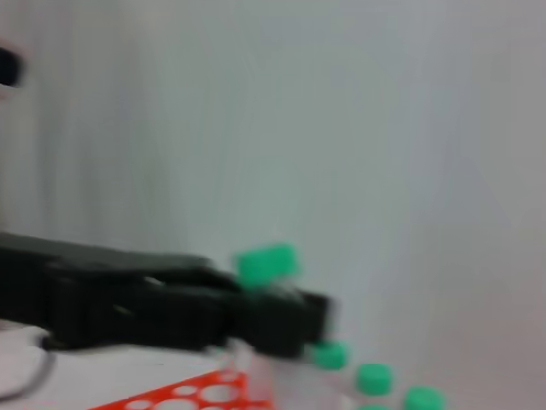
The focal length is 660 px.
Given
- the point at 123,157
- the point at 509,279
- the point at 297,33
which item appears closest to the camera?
the point at 509,279

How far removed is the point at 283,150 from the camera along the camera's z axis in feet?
2.073

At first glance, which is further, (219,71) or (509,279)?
(219,71)

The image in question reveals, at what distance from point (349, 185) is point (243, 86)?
0.178m

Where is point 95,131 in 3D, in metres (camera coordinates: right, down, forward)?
(-0.256, -0.106, 0.961)

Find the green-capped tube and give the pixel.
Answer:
[267,263]

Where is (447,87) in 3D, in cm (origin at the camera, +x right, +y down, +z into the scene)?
(12.5, -8.4, 47.9)

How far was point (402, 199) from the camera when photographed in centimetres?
52.0

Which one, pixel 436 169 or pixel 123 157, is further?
pixel 123 157

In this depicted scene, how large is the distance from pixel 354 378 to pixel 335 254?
21.1 cm

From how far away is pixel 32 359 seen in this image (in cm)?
63.0

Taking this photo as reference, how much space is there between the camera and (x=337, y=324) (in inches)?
23.28

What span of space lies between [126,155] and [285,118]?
1.096 ft

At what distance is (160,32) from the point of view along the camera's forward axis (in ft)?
2.611

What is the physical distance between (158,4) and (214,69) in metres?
0.145

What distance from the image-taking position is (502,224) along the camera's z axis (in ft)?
1.484

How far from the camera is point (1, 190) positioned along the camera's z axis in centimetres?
126.7

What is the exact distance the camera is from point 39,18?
108.6cm
